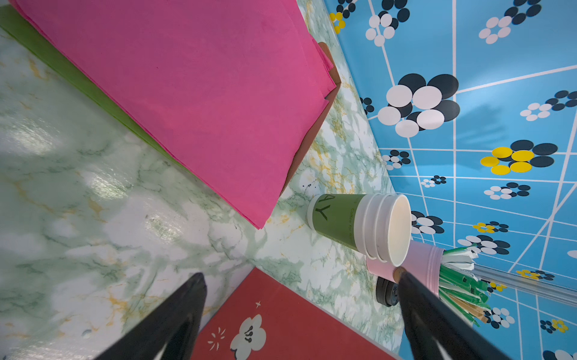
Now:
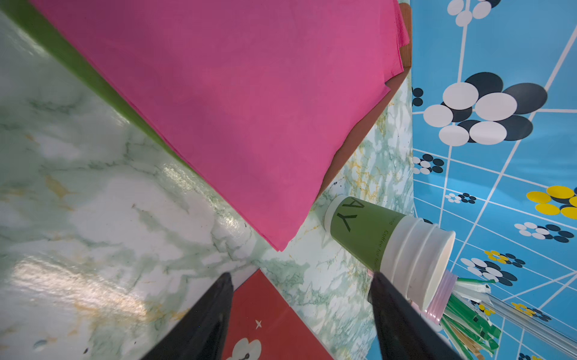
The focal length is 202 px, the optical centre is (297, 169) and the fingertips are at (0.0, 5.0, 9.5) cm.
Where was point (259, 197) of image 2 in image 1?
[234, 186]
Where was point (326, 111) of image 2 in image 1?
[277, 123]
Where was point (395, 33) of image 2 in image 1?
[321, 62]
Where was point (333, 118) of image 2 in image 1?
[285, 128]
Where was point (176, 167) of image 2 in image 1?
[174, 183]
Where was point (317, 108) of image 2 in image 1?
[269, 122]
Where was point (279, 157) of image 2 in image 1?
[245, 158]
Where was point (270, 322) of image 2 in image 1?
[267, 299]
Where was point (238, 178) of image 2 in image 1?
[216, 173]
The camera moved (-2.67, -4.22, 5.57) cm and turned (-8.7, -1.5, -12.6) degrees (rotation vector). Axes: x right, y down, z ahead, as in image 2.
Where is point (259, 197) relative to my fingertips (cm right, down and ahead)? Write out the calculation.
Same point in image 1: (234, 186)
Lens distortion: small
Corrected for the turn = (234, 186) rotated by (8.7, 1.5, 12.6) degrees = (241, 142)
Disparity in y = 142 - 197 = -55 px
Pixels from centre = 142 - 169 = -27 px
Depth = (focal length * move down - pixels from centre * move ahead) / disparity = (202 * (-4.22) - (-27) * 5.57) / (-55) = (-852.44 - (-150.39)) / (-55) = -702.05 / (-55) = 12.8 cm
Right of the camera = (x - centre x) * depth / focal length = (259 - 297) * 12.8 / 202 = -2.4 cm
Down from the camera = (y - centre y) * depth / focal length = (197 - 169) * 12.8 / 202 = 1.8 cm
Offset = (right, down, depth) - fingertips = (-2.4, 1.8, 12.8) - (0.0, 5.0, 9.5) = (-2.4, -3.2, 3.3) cm
Between the fingers? no
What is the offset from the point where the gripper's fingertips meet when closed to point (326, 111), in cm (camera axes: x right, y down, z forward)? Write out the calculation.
Same point in image 1: (277, 123)
Lens distortion: small
Corrected for the turn = (277, 123) rotated by (8.7, 1.5, 12.6) degrees = (296, 87)
Disparity in x = 296 - 326 = -30 px
Pixels from centre = 296 - 297 = -1 px
Depth = (focal length * move right - pixels from centre * move ahead) / disparity = (202 * (-2.67) - (-1) * 5.57) / (-30) = (-539.34 - (-5.57)) / (-30) = -533.77 / (-30) = 17.8 cm
Right of the camera ≈ 2.6 cm
Down from the camera ≈ -4.8 cm
Offset = (right, down, depth) - fingertips = (2.6, -4.8, 17.8) - (0.0, 5.0, 9.5) = (2.6, -9.8, 8.3) cm
Between the fingers? no
